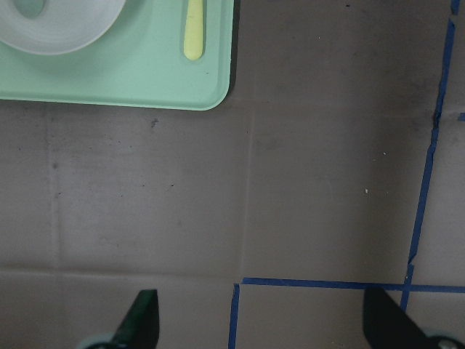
Which is closest to the pincers, the round off-white plate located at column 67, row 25 or the light-green tray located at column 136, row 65? The light-green tray
